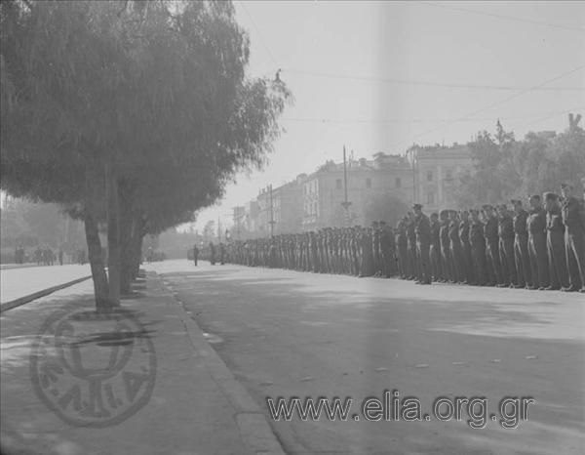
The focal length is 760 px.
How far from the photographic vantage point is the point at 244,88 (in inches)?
703

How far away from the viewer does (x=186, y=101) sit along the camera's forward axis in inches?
469

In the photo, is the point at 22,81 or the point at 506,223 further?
the point at 506,223

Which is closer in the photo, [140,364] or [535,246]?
[140,364]

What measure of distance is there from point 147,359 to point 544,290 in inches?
445

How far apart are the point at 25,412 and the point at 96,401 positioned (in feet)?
1.86

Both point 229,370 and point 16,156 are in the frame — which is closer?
point 229,370

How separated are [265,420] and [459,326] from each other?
5.99 metres

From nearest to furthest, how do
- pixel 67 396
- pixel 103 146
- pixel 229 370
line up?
pixel 67 396 < pixel 229 370 < pixel 103 146

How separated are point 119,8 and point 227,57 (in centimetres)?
272

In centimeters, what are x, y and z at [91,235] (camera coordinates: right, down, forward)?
(-395, 16, 1492)

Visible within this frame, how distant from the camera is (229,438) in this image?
4.92 meters

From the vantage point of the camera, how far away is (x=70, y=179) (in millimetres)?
14336

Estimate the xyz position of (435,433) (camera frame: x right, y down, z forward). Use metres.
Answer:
(0.96, 1.37, 5.09)

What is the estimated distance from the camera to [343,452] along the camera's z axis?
466 cm

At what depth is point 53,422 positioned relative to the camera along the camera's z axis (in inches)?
217

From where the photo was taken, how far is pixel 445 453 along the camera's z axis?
15.0 feet

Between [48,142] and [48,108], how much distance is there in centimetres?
119

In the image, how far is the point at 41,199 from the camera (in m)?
19.1

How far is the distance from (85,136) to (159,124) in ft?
3.75

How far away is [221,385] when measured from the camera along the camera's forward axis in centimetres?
664

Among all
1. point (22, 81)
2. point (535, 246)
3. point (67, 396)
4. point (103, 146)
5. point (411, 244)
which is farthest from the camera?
point (411, 244)

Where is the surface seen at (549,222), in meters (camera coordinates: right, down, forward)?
(5.62, -0.12, 16.64)
